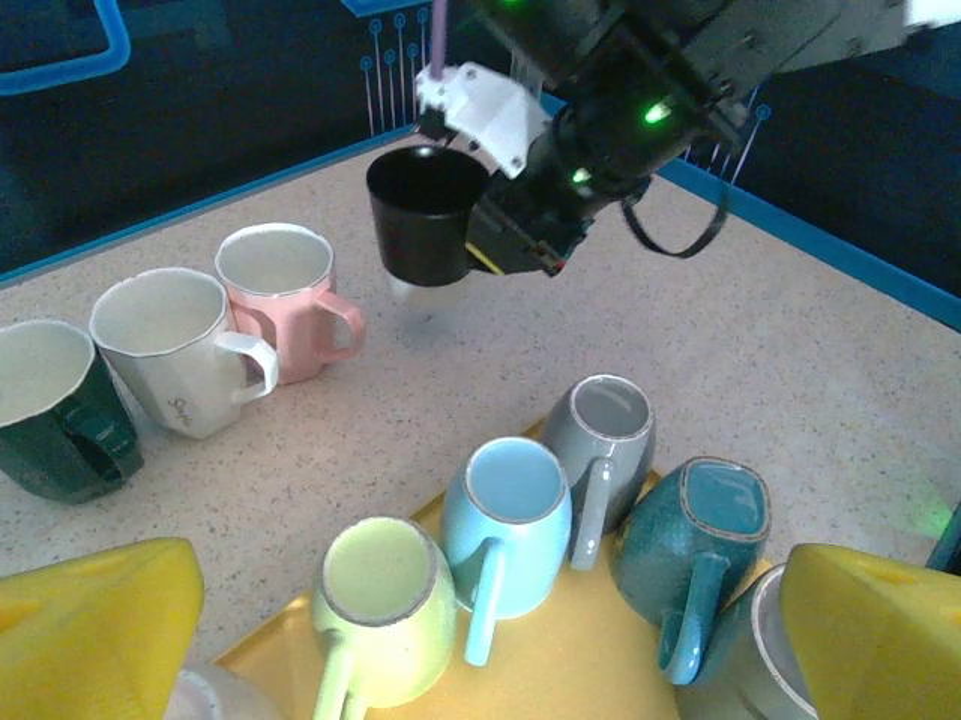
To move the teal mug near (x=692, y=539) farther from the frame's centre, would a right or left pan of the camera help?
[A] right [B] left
B
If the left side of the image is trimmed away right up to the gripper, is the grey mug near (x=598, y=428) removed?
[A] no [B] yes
A
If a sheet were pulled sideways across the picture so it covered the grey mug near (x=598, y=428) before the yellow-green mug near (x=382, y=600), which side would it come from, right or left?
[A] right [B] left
A
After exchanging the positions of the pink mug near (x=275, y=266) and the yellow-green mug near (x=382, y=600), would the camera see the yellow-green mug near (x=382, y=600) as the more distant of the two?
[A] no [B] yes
B
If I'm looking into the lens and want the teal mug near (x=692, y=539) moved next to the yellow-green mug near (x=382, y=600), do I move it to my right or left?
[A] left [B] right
B
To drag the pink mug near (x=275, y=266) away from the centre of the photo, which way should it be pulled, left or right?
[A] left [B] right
A
